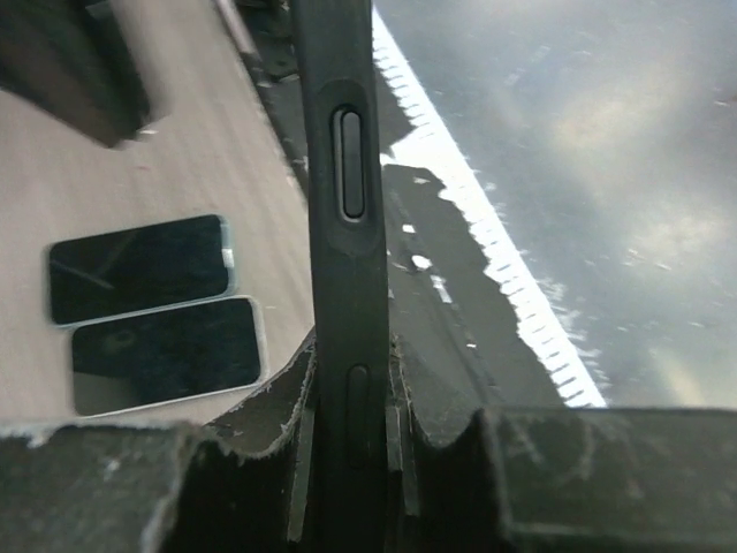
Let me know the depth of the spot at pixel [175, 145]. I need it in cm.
roughly 43.2 centimetres
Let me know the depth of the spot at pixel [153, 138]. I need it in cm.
roughly 43.4 centimetres
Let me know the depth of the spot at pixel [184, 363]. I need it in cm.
roughly 37.4 centimetres
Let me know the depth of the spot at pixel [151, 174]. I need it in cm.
roughly 42.5 centimetres
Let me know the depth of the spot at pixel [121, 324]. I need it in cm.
roughly 38.1 centimetres
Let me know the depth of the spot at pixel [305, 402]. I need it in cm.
roughly 8.9 centimetres
